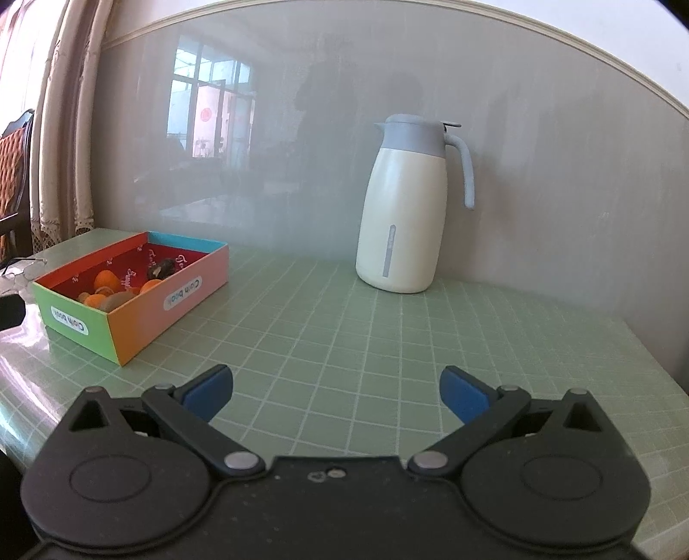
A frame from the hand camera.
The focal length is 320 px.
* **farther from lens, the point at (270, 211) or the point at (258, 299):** the point at (270, 211)
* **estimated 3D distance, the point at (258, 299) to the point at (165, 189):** 438 millimetres
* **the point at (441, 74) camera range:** 447 millimetres
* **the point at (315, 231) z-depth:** 602 millimetres
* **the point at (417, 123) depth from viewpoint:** 394 millimetres
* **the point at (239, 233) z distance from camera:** 636 millimetres
